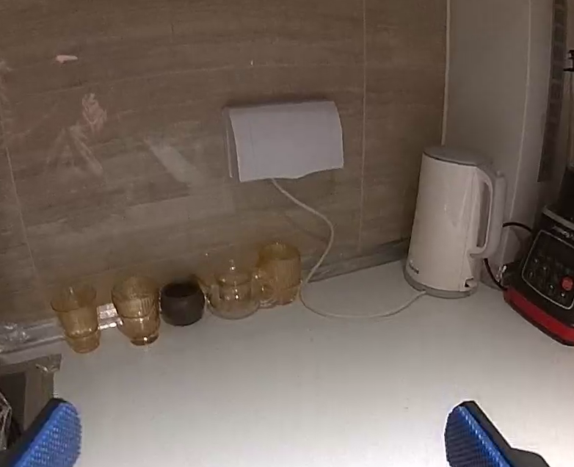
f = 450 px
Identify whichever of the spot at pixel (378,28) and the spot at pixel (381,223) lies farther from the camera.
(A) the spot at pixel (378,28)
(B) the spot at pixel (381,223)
B
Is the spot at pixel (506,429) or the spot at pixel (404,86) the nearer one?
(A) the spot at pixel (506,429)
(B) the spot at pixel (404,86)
A
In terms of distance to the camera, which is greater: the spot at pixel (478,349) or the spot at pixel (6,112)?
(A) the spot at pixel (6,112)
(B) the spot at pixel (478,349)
B
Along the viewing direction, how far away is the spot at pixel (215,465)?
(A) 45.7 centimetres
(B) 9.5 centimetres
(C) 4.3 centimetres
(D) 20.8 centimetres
A
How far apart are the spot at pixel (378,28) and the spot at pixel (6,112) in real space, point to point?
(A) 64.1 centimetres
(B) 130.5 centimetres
A
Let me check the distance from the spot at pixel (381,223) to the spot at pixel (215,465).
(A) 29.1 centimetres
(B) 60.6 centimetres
B
